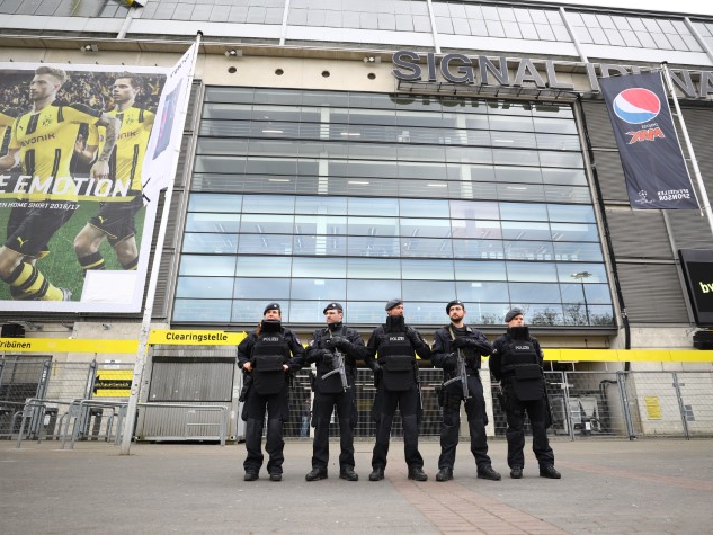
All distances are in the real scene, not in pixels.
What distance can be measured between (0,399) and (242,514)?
50.7ft

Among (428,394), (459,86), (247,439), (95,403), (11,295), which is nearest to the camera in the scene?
(247,439)

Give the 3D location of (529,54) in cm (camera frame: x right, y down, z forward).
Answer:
(879, -1077, 2244)

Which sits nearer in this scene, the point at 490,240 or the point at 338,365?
the point at 338,365

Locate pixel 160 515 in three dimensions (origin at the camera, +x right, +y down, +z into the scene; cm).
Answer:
(-125, 159, 296)

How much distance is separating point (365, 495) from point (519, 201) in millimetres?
17333

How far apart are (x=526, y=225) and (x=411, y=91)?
27.4 ft

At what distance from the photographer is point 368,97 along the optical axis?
21133mm

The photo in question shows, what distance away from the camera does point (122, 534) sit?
2427 mm

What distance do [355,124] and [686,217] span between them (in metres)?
14.7

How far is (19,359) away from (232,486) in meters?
15.2

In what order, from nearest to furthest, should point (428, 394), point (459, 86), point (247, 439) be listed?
point (247, 439), point (428, 394), point (459, 86)

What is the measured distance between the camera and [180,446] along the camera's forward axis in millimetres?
11840

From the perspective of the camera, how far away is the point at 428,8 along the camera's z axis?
2439 cm

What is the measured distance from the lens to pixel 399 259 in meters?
17.6

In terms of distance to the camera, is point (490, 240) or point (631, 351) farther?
point (490, 240)

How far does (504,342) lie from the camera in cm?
533

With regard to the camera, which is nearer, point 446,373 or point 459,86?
point 446,373

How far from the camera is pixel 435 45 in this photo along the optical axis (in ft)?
73.1

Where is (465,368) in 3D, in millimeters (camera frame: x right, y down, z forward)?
(1267, 1169, 5160)

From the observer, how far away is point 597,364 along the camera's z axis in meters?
17.6

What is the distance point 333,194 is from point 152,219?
7.02 meters

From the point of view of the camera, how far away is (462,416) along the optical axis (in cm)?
1464
